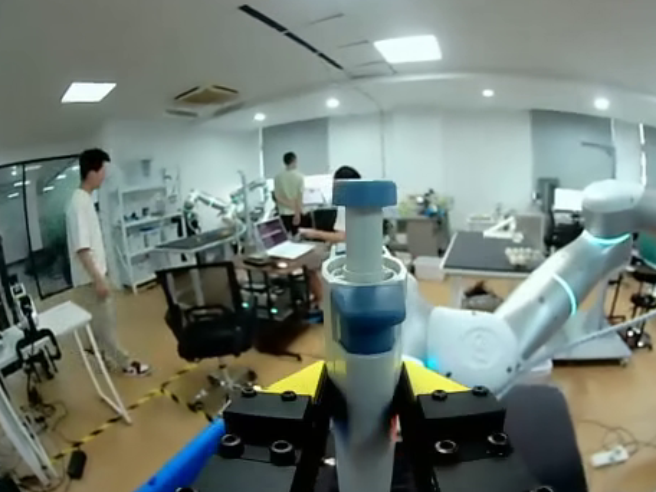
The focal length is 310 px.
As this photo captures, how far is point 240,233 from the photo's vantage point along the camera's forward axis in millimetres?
2894

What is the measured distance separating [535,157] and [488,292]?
10.931 feet

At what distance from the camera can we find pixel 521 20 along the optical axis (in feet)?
5.274

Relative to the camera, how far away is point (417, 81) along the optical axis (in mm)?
3399

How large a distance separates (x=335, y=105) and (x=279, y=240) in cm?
324.5

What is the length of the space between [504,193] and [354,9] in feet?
12.971

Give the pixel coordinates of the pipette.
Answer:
(364, 308)

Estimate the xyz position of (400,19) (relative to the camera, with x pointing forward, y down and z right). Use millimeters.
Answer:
(1980, -1896, 545)

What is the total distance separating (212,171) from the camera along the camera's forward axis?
538.3 centimetres

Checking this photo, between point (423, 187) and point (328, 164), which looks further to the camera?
point (328, 164)

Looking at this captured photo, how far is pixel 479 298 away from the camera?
7.366 ft

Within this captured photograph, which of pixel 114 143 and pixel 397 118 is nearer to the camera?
pixel 114 143

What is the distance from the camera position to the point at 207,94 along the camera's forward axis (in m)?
3.527

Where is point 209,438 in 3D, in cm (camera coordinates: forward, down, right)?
(27.9, 21.6, -14.1)

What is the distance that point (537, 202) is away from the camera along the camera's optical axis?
4.235 m

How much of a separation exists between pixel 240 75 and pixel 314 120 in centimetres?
270.2

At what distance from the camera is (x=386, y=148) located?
5.199 meters

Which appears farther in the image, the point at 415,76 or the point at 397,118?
the point at 397,118
